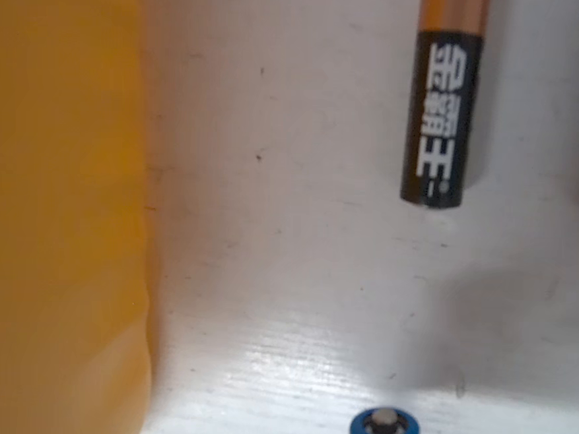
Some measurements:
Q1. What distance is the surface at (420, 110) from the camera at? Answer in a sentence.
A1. The surface at (420, 110) is at a depth of 8.8 centimetres.

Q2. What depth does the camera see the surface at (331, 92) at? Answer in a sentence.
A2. Relative to the camera, the surface at (331, 92) sits at a depth of 10.3 centimetres.

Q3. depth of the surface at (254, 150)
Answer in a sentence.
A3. From the lens, the surface at (254, 150) is about 10.9 centimetres away.

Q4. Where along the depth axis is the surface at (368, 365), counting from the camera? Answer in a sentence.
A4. Looking through the camera, the surface at (368, 365) is about 11.2 centimetres away.

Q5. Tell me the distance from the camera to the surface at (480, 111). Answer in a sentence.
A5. Relative to the camera, the surface at (480, 111) sits at a depth of 9.5 centimetres.

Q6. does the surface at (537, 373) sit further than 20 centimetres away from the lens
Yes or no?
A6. No.

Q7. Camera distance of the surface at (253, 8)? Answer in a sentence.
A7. Judging by eye, the surface at (253, 8) is 10.4 centimetres from the camera.

